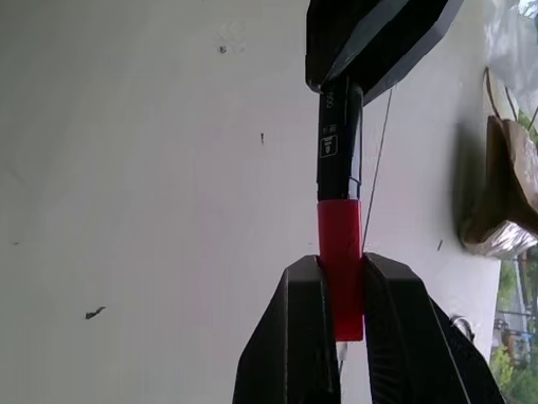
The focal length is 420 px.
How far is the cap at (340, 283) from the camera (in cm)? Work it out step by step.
Actual size ~ 3.2 cm
Edge pixels: (339, 199), (342, 340)
Size in the image = sqrt((342 - 339)**2 + (340 - 199)**2) = 141 px
Distance = focal length * actual size / size in the image = 420 * 3.2 / 141 = 9.5 cm
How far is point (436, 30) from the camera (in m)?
0.095
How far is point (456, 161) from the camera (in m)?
0.411
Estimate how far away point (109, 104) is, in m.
0.140
